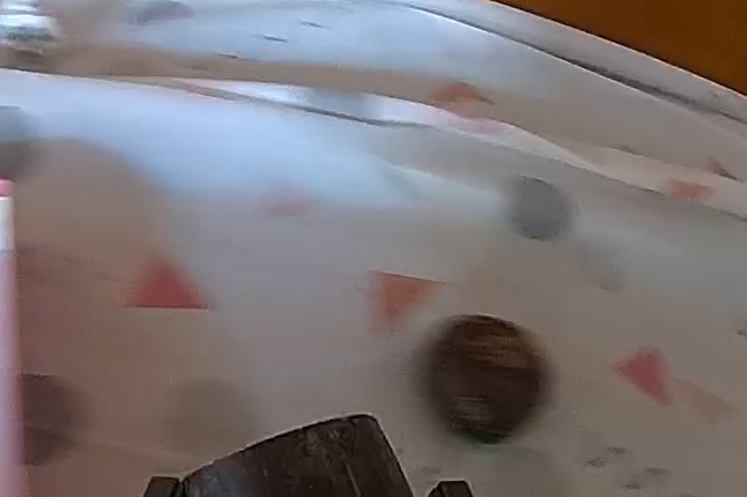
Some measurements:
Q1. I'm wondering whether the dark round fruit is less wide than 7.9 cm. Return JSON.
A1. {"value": true}

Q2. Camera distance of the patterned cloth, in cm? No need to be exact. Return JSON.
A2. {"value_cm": 22}

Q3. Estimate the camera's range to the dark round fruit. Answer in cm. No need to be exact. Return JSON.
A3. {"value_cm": 22}

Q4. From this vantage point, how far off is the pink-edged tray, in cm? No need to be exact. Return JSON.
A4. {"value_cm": 18}

